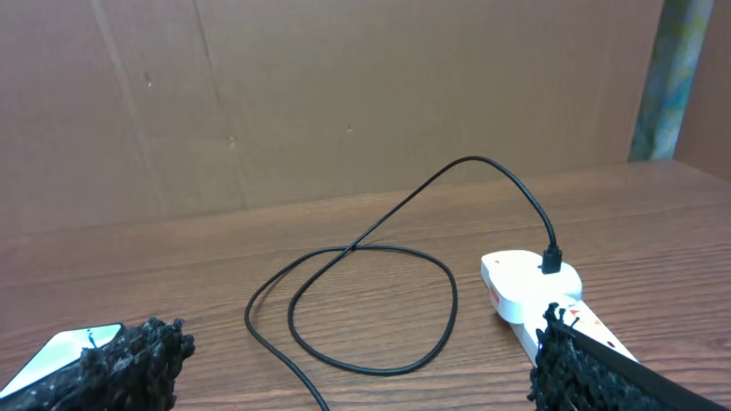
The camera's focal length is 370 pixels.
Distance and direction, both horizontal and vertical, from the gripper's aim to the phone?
To line the gripper up with the phone, it should move 30.1 cm to the left and 21.5 cm down.
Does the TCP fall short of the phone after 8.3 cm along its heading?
yes
